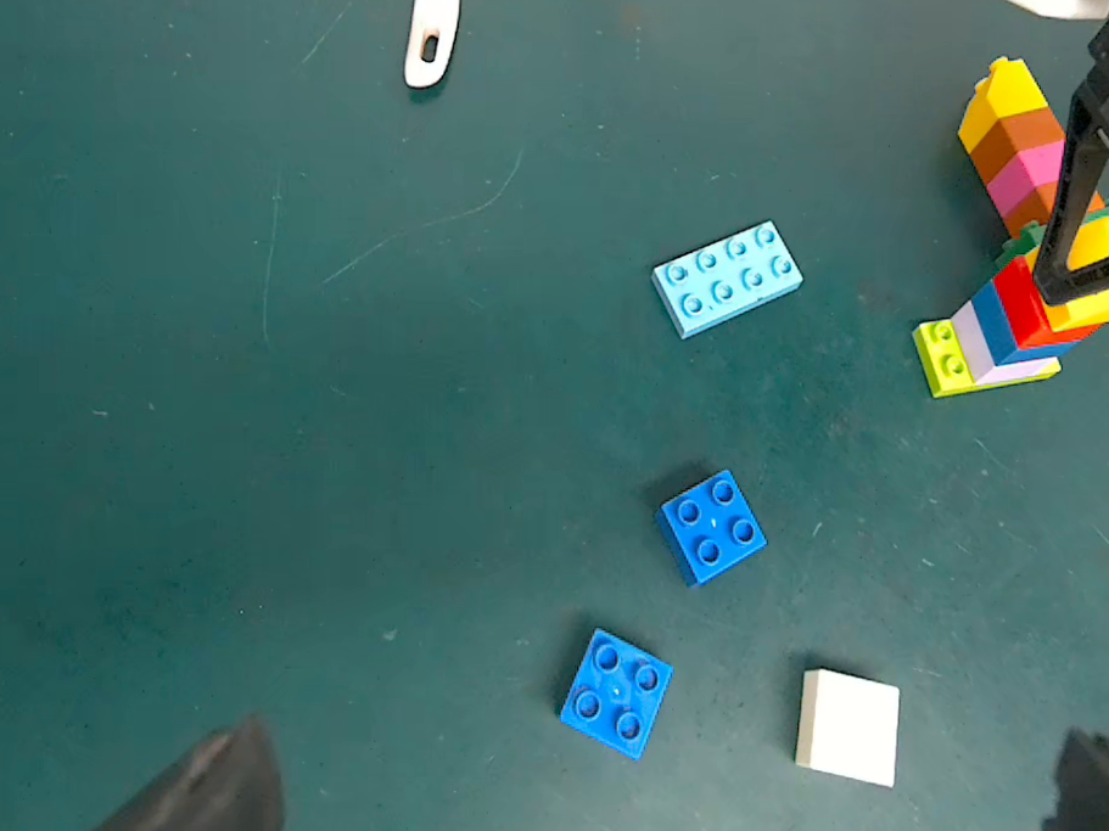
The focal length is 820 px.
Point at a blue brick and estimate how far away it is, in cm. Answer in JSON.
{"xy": [619, 691], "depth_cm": 30.0}
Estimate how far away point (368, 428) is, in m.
0.33
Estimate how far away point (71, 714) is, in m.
0.28
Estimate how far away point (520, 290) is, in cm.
36.4
